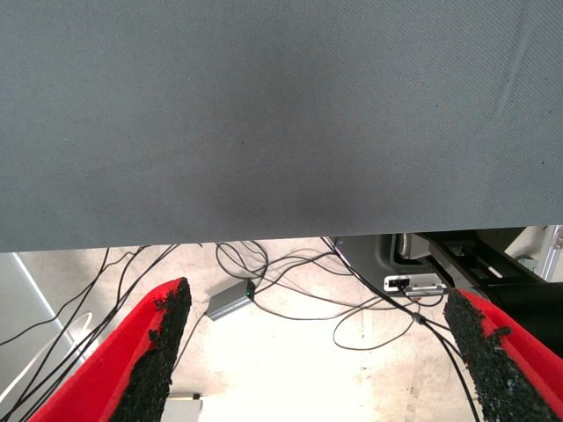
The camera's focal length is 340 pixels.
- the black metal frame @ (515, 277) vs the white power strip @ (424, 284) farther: The white power strip
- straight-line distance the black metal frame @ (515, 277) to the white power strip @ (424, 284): 15 inches
